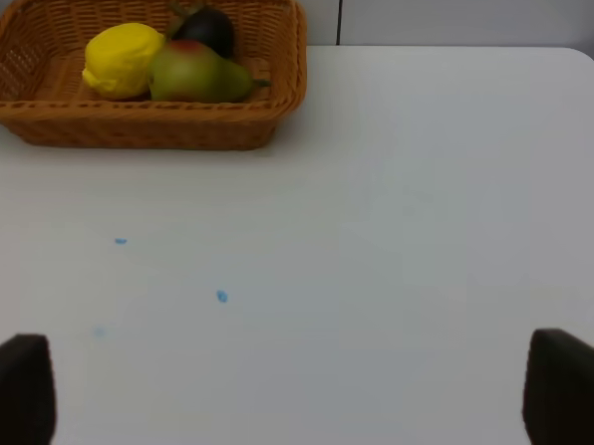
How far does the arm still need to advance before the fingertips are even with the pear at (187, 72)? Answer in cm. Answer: I'd say 41.5 cm.
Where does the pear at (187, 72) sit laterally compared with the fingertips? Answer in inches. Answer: About 3.0 in to the left, I think.
